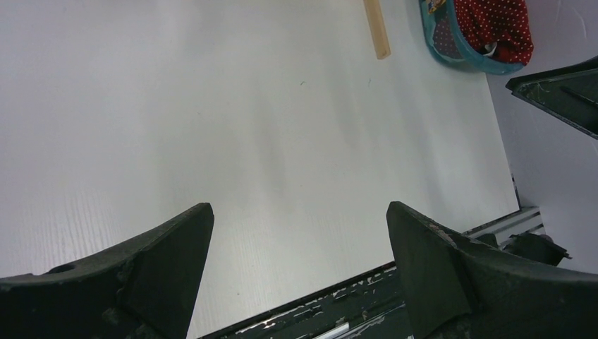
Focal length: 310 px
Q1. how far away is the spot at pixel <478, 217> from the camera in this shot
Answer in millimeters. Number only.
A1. 623

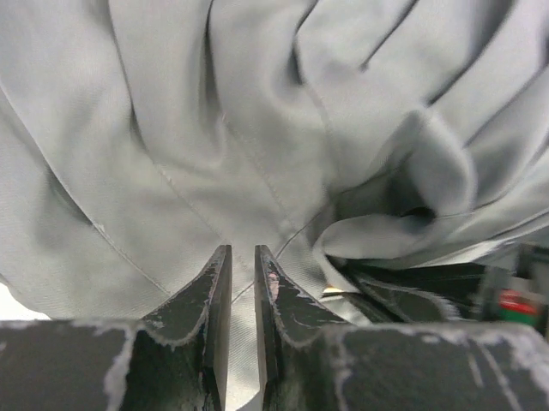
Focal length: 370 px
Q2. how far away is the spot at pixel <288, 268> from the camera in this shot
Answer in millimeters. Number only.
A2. 223

